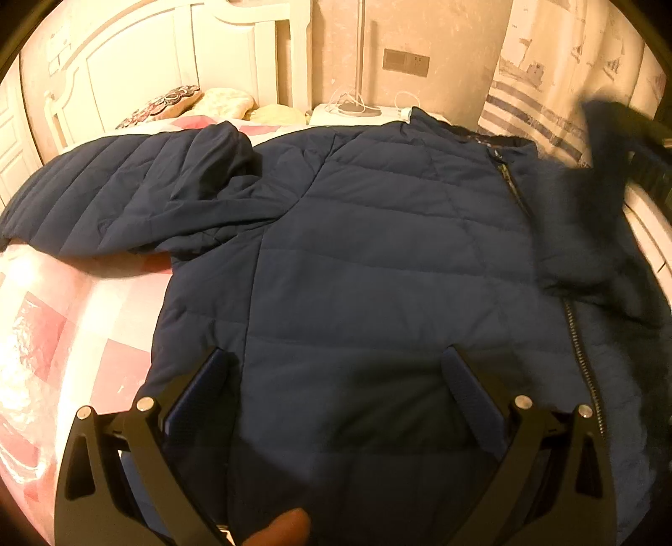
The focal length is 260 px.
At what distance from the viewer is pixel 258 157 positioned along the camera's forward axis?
0.198 metres

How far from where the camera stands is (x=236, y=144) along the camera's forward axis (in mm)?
174

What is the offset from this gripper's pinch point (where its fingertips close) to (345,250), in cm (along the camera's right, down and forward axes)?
(0.6, -4.8, 0.5)

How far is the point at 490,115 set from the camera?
1.912 ft

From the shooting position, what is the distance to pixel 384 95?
31.18 inches

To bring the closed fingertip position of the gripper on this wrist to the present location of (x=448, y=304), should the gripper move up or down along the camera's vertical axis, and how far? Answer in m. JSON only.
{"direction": "up", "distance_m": 0.021}

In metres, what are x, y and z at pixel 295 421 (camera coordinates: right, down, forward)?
(-0.014, 0.054, 0.085)

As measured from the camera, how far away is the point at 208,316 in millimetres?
108

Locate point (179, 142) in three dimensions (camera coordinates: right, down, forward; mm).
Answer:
(-137, -119, 179)

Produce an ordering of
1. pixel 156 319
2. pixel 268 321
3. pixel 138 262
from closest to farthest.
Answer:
pixel 268 321 < pixel 156 319 < pixel 138 262

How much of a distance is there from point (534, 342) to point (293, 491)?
0.132 m

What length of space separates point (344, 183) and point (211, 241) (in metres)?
0.097

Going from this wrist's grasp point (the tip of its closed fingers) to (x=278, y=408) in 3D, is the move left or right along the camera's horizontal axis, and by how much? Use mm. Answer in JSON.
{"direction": "left", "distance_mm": 21}

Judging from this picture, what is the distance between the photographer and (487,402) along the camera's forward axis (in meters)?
0.065

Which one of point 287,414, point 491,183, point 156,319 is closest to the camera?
point 287,414

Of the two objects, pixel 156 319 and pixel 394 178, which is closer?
pixel 156 319

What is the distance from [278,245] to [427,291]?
8.0 cm

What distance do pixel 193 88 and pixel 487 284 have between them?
0.943m

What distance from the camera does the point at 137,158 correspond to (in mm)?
174

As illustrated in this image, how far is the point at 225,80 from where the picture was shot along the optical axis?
27.29 inches

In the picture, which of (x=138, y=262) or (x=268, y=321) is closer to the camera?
(x=268, y=321)

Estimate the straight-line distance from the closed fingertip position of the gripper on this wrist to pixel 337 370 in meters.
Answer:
0.034

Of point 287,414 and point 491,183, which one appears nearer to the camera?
point 287,414

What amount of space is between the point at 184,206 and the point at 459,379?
16.5cm

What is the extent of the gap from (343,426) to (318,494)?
29 millimetres

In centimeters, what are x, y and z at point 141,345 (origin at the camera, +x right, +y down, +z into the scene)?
(-11.4, 4.1, 11.9)

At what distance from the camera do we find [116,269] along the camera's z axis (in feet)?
0.480
